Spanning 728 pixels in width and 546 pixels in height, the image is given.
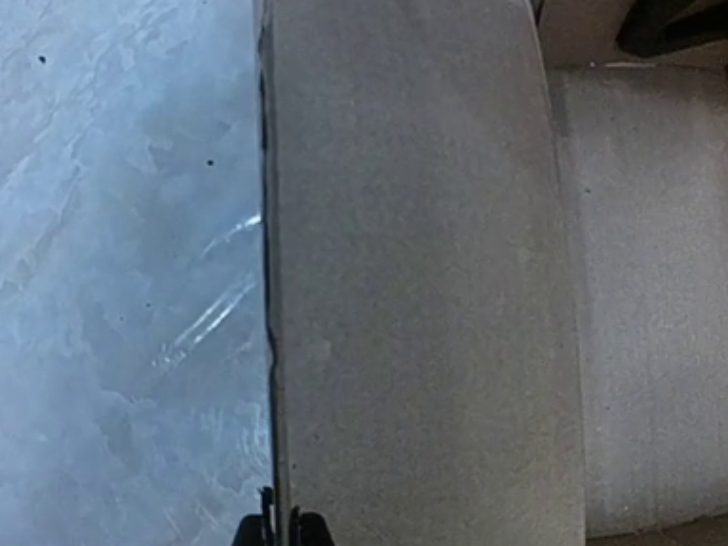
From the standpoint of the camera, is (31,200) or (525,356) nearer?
(525,356)

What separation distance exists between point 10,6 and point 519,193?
0.325 metres

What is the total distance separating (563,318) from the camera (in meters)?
0.163

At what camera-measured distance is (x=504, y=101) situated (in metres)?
0.169

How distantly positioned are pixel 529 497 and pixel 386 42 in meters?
0.112

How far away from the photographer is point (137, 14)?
1.018 feet

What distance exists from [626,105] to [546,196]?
9.4 centimetres

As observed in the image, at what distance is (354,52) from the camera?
0.149 m

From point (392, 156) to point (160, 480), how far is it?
0.570 ft

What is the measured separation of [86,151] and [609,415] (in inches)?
9.92

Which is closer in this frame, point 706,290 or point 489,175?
point 489,175

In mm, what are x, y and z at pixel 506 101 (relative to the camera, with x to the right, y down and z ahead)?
(38, -44, 170)

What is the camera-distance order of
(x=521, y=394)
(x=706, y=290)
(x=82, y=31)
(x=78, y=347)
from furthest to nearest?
1. (x=82, y=31)
2. (x=78, y=347)
3. (x=706, y=290)
4. (x=521, y=394)

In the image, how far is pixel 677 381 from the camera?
214 millimetres

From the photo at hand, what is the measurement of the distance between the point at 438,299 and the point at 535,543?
2.47 inches

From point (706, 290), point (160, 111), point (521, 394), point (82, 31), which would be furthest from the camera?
point (82, 31)

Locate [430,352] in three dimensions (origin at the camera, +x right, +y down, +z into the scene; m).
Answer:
(0.014, 0.017, 0.142)

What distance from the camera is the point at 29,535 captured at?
0.254m

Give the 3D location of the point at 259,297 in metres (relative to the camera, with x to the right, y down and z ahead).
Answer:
(-0.041, 0.010, 0.264)

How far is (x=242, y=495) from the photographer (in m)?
0.246

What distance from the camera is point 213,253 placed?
271 mm

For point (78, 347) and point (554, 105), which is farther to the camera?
point (78, 347)

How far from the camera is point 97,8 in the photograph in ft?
1.040
